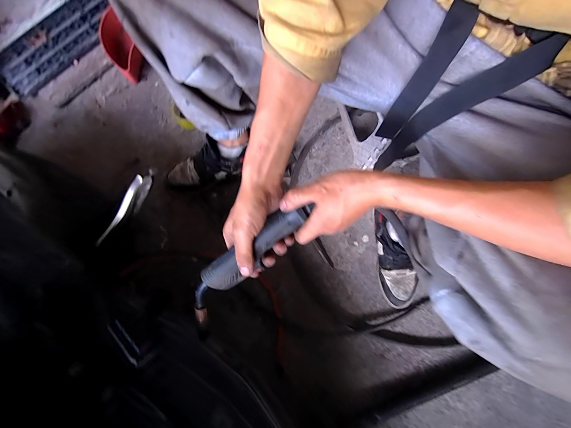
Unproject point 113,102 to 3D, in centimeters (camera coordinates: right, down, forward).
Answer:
(-53.5, -34.8, 78.9)

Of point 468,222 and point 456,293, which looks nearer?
point 468,222

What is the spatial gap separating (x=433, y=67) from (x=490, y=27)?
0.058 m

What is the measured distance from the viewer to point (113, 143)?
2.423ft

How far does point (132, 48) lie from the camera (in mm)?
721

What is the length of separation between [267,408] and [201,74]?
526 millimetres

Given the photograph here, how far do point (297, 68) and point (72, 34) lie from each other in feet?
3.056

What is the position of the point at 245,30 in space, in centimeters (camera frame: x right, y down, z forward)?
(-4.9, -22.7, 31.3)

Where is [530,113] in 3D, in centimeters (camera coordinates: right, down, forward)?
(28.8, -11.8, 29.8)

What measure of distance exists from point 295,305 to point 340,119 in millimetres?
536

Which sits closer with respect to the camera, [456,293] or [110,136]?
[456,293]

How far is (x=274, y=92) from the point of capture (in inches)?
11.65

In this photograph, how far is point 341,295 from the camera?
0.638 meters

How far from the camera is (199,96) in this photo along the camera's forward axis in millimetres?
423

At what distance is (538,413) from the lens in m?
0.594

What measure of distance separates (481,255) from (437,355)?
46.9 cm

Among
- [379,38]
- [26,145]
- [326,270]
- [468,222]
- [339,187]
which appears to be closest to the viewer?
[468,222]

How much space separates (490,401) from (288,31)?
85.3 cm

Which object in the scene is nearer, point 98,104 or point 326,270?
point 326,270

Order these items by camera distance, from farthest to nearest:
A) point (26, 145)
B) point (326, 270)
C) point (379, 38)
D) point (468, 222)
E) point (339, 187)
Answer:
1. point (26, 145)
2. point (326, 270)
3. point (379, 38)
4. point (339, 187)
5. point (468, 222)

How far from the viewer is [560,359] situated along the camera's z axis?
0.671ft

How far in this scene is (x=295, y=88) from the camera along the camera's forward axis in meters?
0.300

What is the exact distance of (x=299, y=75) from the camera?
294 mm
